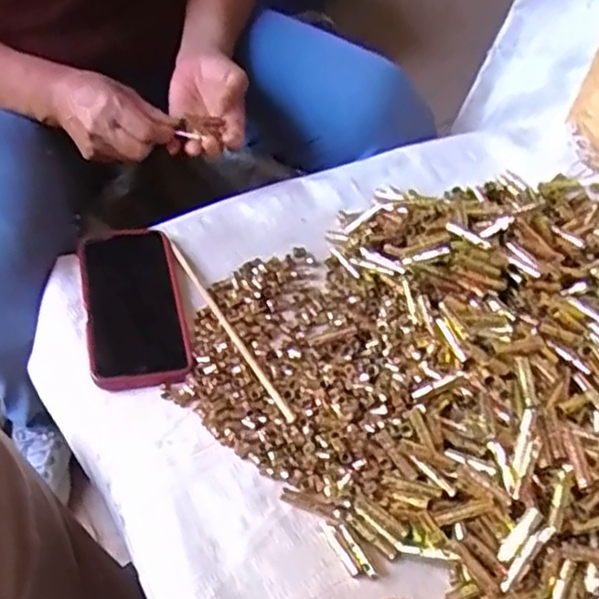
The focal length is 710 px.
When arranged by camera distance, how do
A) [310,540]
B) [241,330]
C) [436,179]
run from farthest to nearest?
[436,179]
[241,330]
[310,540]

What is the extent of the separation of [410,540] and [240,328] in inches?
8.23

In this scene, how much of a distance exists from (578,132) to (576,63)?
0.218ft

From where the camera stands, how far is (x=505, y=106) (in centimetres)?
79.0

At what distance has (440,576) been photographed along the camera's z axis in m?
0.459

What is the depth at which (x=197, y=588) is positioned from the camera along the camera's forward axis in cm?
43.4

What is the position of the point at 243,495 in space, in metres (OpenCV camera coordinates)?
(-0.039, 0.137, 0.484)

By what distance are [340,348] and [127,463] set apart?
18.9 centimetres

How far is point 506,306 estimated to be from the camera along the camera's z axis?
580mm

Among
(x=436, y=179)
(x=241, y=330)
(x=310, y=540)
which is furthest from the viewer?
(x=436, y=179)

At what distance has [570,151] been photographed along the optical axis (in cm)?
73.2

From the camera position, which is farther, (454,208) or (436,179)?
(436,179)

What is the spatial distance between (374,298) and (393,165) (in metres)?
0.185

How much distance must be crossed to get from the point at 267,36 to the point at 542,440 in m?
0.481

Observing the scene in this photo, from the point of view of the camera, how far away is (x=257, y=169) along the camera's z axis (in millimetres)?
797

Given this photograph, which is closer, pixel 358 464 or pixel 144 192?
pixel 358 464

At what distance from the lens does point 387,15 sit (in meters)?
1.876

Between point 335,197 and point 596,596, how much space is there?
0.411 meters

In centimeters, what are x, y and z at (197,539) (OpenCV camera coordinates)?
(-6.8, 15.8, 45.4)

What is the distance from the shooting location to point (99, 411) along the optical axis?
515 mm

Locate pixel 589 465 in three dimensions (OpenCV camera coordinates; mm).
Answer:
(179, 104, 454)

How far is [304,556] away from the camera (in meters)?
0.461

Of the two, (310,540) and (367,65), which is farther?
(367,65)
